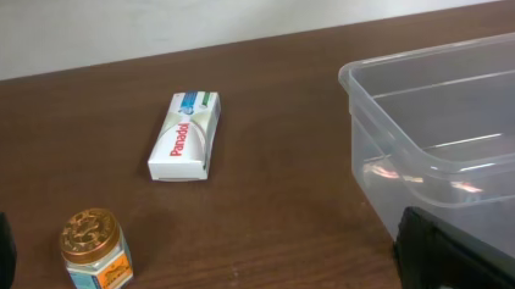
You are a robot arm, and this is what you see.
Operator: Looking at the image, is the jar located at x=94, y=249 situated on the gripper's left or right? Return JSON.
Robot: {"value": "left"}
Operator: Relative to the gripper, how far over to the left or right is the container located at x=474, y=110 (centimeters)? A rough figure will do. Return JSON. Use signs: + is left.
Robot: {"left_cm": -23}
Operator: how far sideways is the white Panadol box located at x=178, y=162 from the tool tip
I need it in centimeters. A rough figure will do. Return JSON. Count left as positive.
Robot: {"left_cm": 3}
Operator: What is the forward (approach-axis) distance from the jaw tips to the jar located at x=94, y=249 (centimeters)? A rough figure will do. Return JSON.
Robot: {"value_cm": 11}
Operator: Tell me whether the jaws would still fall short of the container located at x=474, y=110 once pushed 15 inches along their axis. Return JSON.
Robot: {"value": false}
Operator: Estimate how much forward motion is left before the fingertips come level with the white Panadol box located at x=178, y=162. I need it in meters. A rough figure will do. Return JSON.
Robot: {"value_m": 0.22}
